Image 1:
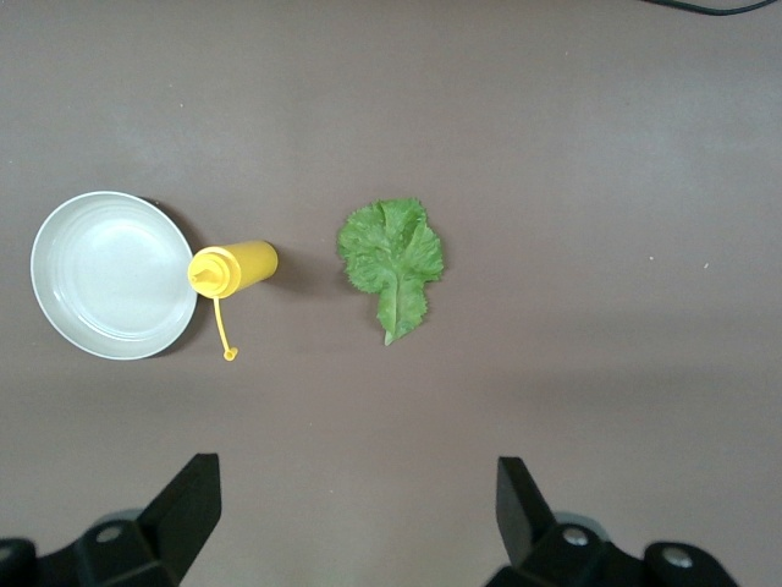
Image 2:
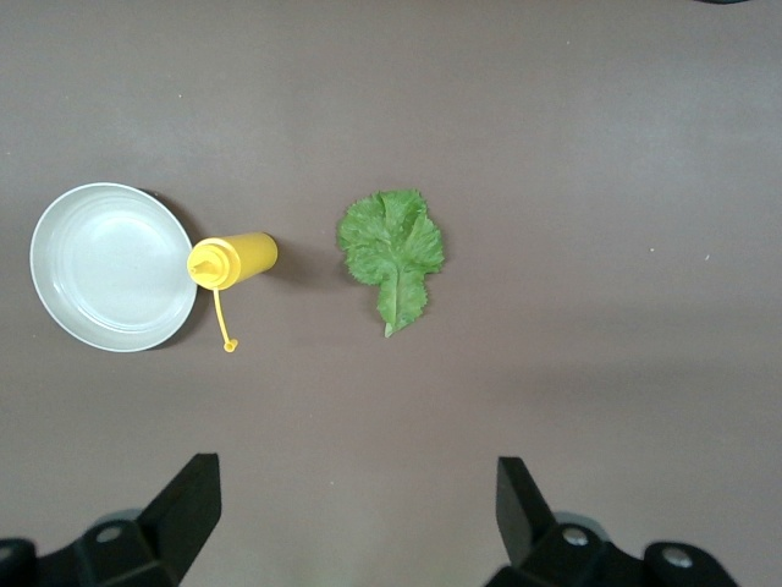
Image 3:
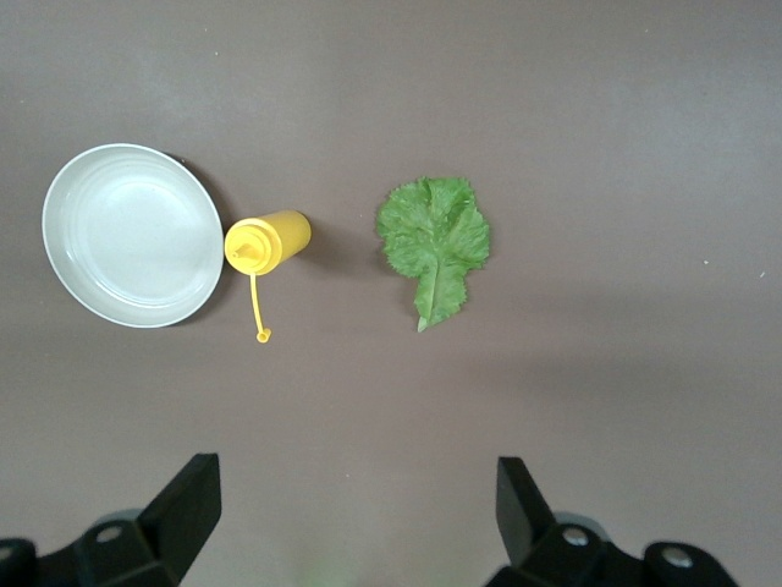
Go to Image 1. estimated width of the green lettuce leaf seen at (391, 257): 11 centimetres
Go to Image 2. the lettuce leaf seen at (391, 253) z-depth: 54 centimetres
